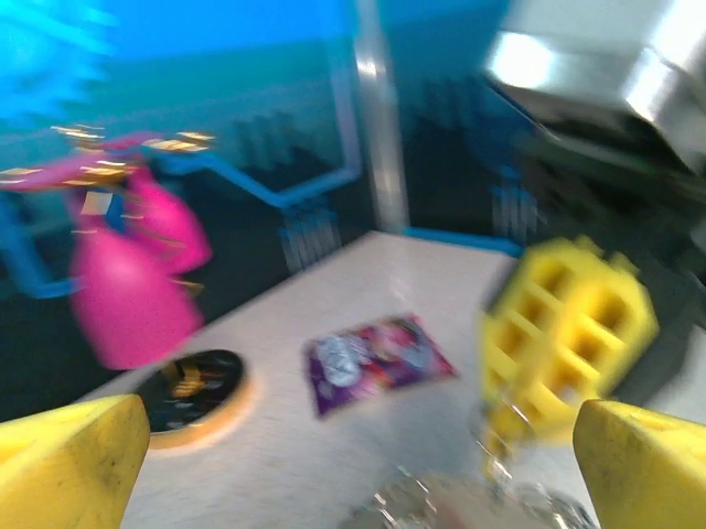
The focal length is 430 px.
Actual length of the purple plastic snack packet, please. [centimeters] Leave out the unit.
15.4
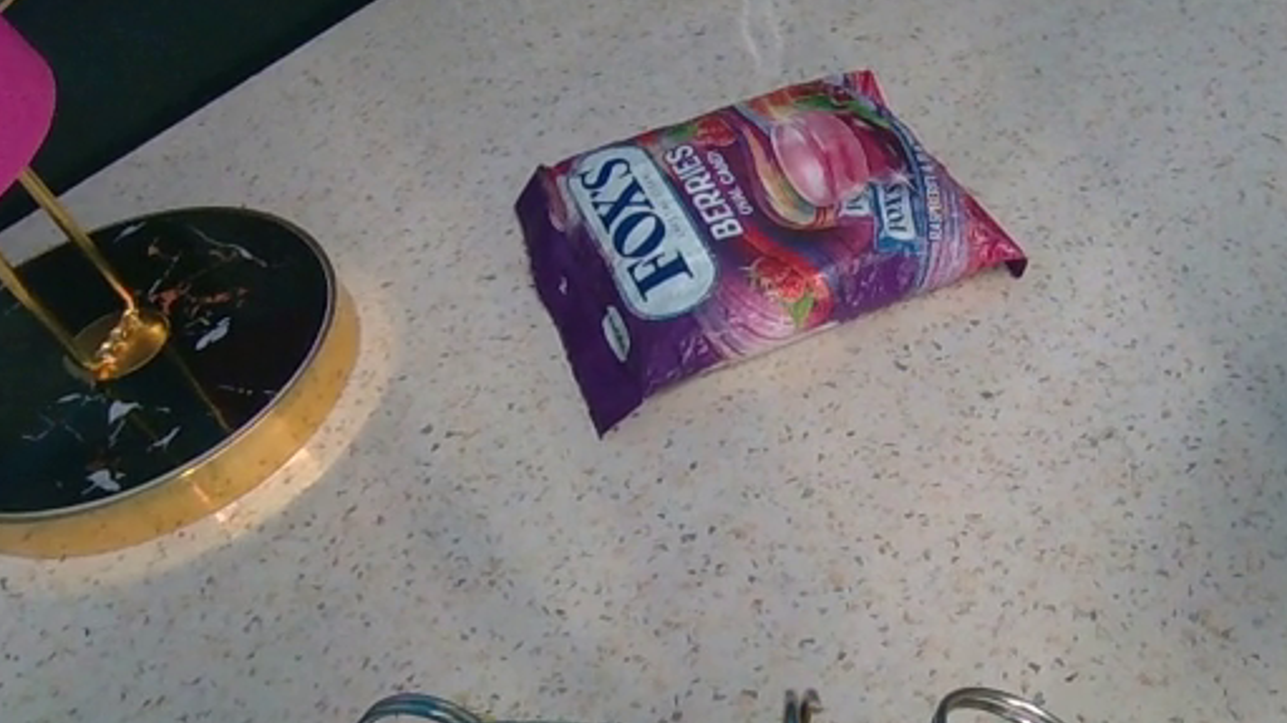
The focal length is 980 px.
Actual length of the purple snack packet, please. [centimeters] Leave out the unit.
15.3
